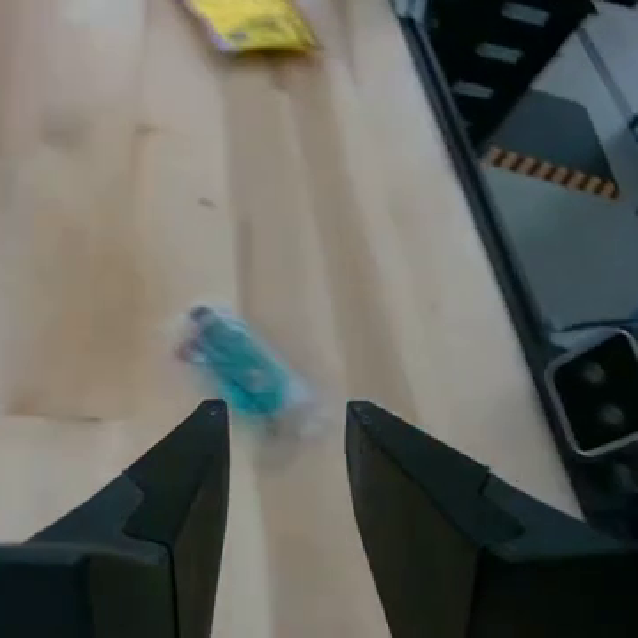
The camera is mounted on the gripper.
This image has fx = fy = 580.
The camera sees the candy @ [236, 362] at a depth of 8.7 inches.
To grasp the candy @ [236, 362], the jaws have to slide left.
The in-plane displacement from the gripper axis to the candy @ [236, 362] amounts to 0.4 inches to the left and 1.3 inches down.
